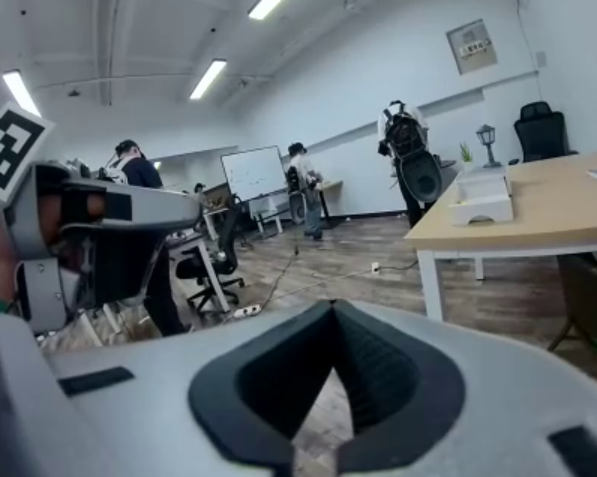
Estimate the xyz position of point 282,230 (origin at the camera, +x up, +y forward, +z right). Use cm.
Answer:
(16.3, 467.1, -32.4)

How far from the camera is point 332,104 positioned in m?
3.12

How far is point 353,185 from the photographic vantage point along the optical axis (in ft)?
11.73

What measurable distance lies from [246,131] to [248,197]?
2179 mm

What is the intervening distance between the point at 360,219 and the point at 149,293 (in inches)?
122.50

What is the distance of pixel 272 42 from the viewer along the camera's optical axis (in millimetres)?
2780

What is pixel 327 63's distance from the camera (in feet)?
9.26

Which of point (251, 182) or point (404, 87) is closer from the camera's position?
point (404, 87)

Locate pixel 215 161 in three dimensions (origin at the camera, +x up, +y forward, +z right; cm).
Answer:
(182.6, 526.7, -209.4)

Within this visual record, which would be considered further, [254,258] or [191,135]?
[191,135]

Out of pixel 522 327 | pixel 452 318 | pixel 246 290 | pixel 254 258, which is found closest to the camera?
pixel 522 327

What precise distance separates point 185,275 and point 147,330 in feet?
2.52

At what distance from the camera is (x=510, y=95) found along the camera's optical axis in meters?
1.41

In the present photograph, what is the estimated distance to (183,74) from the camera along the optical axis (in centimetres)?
305.5

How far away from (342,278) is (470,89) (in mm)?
2466

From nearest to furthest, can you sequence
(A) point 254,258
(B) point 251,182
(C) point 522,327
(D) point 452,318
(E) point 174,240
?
1. (C) point 522,327
2. (D) point 452,318
3. (E) point 174,240
4. (A) point 254,258
5. (B) point 251,182

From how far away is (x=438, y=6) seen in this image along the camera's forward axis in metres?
1.41

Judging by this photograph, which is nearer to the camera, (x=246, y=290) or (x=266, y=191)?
(x=246, y=290)

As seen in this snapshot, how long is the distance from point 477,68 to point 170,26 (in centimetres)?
391.6

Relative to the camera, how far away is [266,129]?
4.58m

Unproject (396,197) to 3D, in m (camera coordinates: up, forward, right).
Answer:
(0.576, 3.091, 1.444)

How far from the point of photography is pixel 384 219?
3.25 meters

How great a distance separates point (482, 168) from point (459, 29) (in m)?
2.29
